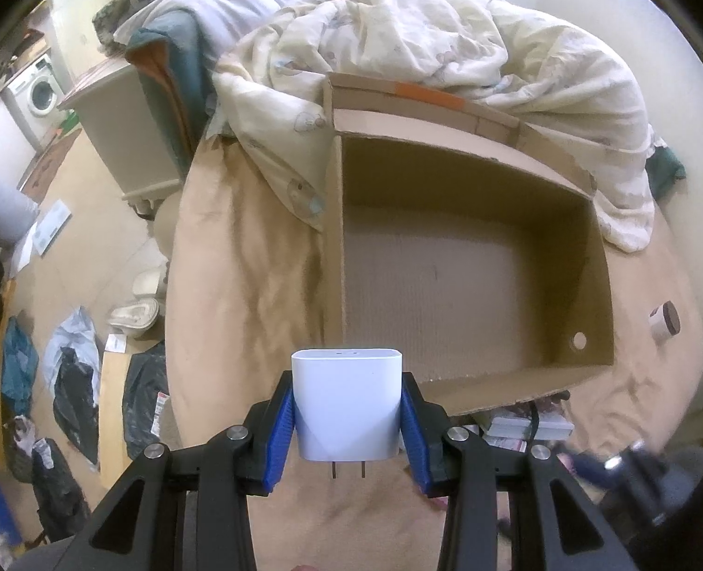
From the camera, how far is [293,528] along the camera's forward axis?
0.586 ft

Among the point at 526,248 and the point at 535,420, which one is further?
the point at 526,248

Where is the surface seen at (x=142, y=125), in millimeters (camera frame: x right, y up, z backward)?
(-519, 414, -494)

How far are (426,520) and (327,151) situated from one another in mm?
355

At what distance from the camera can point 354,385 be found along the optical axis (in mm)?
95

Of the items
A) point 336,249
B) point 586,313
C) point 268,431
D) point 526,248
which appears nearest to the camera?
point 268,431

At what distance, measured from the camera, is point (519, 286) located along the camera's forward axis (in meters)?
0.296

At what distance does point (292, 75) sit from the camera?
0.913ft

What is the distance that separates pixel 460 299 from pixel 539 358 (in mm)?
131

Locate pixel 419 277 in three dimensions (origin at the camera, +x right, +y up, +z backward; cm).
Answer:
(6.6, 0.8, -27.6)

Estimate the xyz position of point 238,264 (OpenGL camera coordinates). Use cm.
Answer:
(-11.5, 2.3, -27.8)

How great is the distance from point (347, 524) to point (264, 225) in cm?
31.0

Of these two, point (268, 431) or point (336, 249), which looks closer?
point (268, 431)

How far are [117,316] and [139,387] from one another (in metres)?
0.294

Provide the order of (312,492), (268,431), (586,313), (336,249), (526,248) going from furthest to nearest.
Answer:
(526,248), (586,313), (312,492), (336,249), (268,431)

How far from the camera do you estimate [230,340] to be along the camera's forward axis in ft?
0.806

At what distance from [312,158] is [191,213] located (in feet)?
0.556

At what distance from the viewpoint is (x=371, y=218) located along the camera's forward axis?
0.913ft

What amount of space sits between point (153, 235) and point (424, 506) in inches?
40.41

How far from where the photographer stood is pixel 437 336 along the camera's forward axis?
0.874 feet

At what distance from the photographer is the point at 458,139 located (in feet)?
0.771

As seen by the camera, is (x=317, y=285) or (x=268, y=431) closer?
(x=268, y=431)

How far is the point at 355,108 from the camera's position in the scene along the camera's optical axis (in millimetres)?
307
